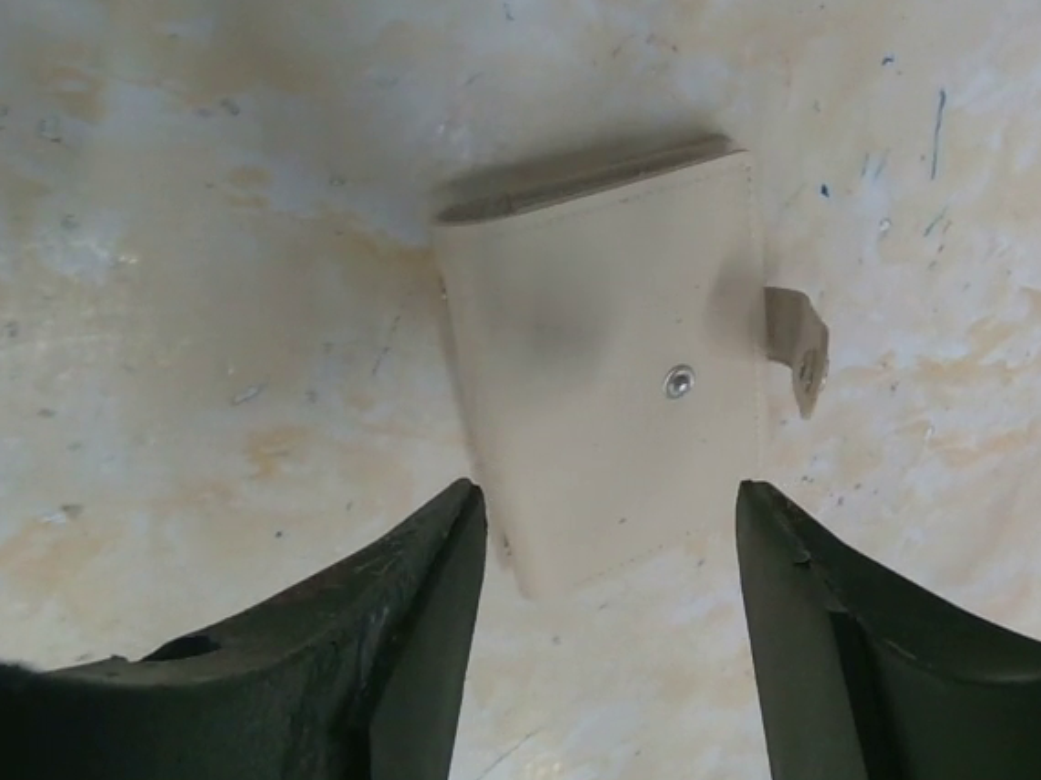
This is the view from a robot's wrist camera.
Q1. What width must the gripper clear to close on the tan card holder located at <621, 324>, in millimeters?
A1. That'd be about 92 mm.

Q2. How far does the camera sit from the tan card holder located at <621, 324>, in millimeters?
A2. The depth is 193 mm.

